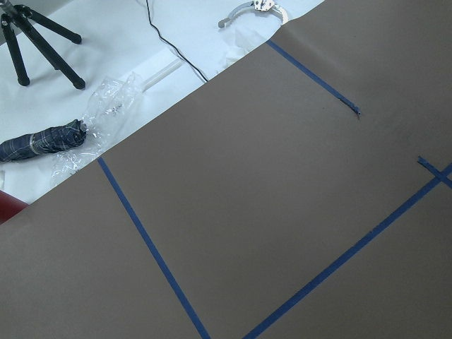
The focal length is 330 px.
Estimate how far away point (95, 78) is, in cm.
85.9
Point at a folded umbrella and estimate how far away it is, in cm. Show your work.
Position in the image: (42, 141)
Edge pixels: (39, 131), (46, 154)
Size in pixels = √((46 - 39)² + (154 - 131)²) = 24 px
Physical size ≈ 5.2 cm
Depth = focal length · physical size / size in pixels = 330 · 5.2 / 24 = 71.5 cm
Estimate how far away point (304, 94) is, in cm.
58.8
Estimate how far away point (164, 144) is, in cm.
59.6
